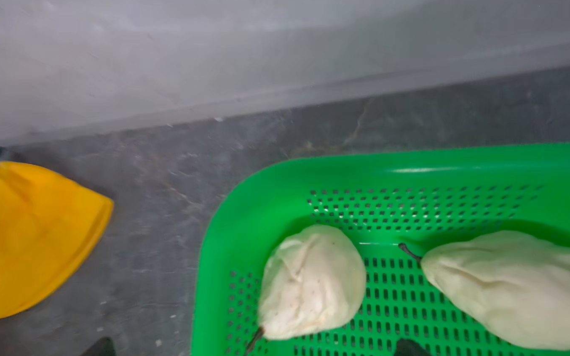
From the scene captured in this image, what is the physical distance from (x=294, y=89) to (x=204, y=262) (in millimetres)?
193

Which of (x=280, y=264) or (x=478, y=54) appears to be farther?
(x=478, y=54)

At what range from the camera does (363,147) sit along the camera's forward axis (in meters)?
0.28

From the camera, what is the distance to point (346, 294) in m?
0.19

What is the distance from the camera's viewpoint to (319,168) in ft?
0.61

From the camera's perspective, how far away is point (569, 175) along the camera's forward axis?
0.17m

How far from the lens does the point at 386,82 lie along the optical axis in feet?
0.97

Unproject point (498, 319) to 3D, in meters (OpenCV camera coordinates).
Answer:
(0.132, 0.082, 0.185)

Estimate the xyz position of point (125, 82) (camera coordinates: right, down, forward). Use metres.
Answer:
(-0.171, -0.095, 0.292)

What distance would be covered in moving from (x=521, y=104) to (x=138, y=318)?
407 mm

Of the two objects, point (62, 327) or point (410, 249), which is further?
point (62, 327)

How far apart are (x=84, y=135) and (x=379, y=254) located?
384 millimetres

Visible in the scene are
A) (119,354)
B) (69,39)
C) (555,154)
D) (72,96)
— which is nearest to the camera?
(555,154)

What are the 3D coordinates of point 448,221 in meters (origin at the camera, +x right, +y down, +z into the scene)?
(0.122, 0.031, 0.223)

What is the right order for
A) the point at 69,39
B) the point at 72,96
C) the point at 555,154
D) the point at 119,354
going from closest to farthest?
the point at 555,154, the point at 69,39, the point at 119,354, the point at 72,96

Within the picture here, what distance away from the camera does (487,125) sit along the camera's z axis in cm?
27.4

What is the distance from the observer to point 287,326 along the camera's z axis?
0.617 feet

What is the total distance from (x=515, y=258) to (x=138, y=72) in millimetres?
340

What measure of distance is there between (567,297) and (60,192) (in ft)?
1.49

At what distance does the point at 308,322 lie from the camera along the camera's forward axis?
188 mm

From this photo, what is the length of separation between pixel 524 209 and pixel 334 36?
18.0 cm

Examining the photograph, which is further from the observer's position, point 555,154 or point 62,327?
point 62,327

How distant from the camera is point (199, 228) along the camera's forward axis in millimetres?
287
